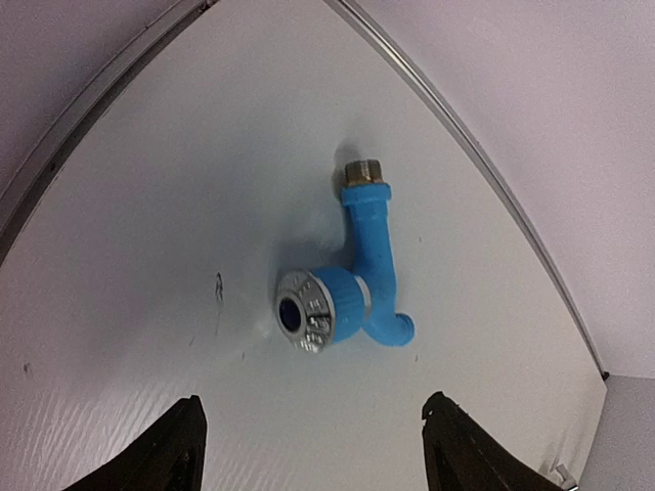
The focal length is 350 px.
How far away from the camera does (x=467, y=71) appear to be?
0.258 m

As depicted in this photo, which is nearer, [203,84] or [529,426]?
[203,84]

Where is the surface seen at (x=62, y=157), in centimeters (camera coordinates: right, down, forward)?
(-11.1, -3.6, 12.0)

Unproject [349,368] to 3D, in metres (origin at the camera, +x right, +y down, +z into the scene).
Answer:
(0.018, 0.076, 0.194)

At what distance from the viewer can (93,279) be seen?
0.414 feet

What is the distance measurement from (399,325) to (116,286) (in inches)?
5.82

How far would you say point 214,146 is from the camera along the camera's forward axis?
0.525 ft

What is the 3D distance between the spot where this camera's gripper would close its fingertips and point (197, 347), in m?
0.079

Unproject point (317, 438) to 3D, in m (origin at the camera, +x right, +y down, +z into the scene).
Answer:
(-0.001, 0.115, 0.179)

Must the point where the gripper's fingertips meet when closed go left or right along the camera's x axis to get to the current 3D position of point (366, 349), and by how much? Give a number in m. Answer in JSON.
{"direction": "right", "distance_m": 0.029}

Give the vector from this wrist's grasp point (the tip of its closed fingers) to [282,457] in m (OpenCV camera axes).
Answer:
(-0.020, 0.069, 0.072)

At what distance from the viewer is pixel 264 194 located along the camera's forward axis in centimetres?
17.3

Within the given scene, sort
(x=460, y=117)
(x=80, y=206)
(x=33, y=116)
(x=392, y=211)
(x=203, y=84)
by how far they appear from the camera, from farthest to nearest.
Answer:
(x=460, y=117)
(x=392, y=211)
(x=203, y=84)
(x=80, y=206)
(x=33, y=116)

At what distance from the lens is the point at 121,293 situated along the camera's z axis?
0.133 meters

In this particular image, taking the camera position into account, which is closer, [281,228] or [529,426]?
[281,228]

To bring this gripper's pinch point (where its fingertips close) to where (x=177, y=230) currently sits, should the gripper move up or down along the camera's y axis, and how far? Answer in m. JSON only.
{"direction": "up", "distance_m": 0.056}

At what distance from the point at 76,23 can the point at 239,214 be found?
0.404 feet

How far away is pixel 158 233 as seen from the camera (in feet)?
0.471

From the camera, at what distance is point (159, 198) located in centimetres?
14.4

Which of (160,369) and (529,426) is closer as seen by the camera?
(160,369)

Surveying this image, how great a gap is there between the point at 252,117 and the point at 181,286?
0.093 m

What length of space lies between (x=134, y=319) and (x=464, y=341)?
23.8 centimetres

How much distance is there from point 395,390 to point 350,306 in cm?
10.2

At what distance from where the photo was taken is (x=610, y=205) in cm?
28.7

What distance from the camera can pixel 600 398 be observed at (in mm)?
606

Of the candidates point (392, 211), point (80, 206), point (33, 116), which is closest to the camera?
point (33, 116)

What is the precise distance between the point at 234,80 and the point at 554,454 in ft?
2.196
